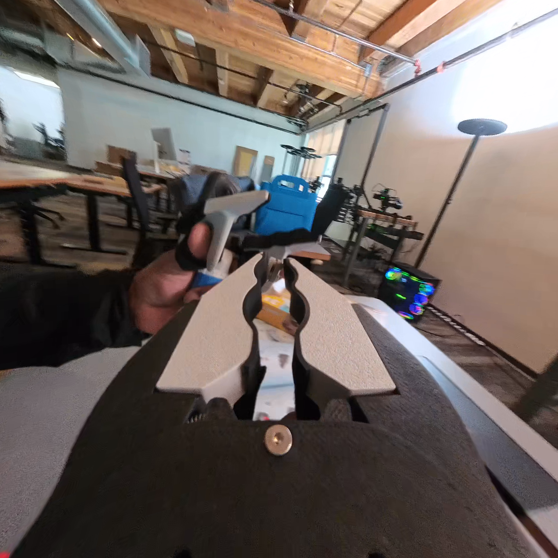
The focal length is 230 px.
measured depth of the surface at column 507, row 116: 2.26 m
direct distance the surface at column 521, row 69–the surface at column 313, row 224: 2.66 m
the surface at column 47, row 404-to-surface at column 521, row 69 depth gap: 1.92 m
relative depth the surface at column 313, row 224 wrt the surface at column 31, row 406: 1.29 m
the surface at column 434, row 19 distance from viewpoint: 2.76 m
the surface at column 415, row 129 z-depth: 3.33 m
